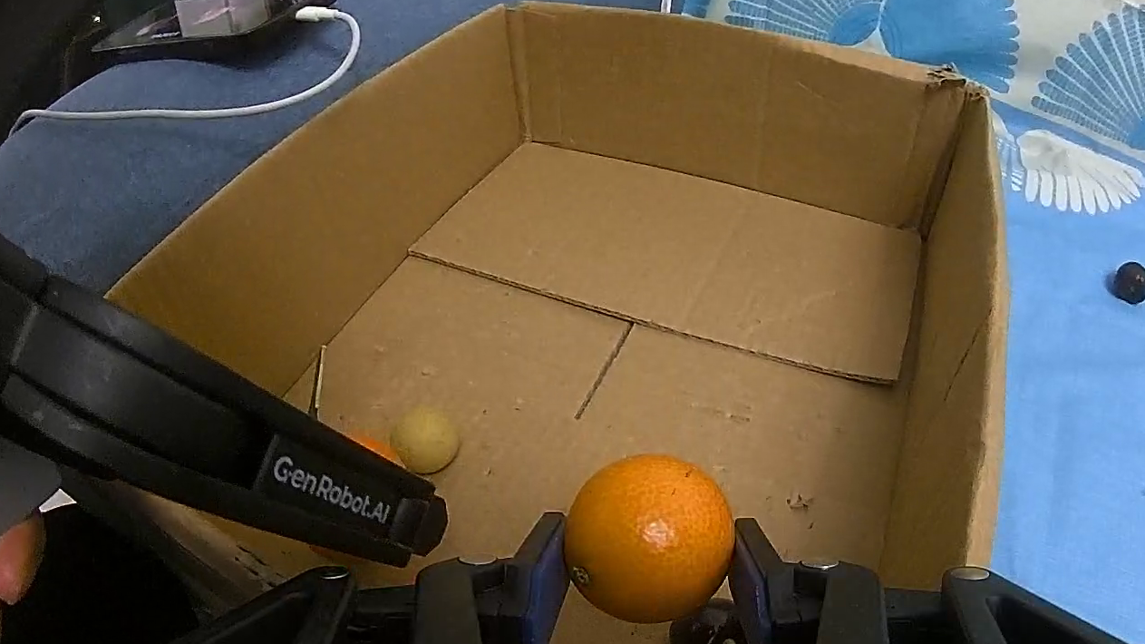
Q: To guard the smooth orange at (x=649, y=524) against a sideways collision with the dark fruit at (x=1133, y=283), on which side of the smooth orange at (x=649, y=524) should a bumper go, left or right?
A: right
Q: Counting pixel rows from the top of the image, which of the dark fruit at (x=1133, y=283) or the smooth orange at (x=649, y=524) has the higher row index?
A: the smooth orange
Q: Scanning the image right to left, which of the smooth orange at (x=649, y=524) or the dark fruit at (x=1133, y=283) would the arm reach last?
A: the smooth orange
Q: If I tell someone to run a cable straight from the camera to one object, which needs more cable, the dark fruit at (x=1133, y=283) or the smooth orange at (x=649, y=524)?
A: the dark fruit
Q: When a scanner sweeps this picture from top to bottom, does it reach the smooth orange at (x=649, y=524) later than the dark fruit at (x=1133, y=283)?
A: yes
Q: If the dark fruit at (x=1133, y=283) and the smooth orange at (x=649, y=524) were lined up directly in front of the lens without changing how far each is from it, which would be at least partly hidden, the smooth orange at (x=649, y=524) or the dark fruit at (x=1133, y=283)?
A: the dark fruit
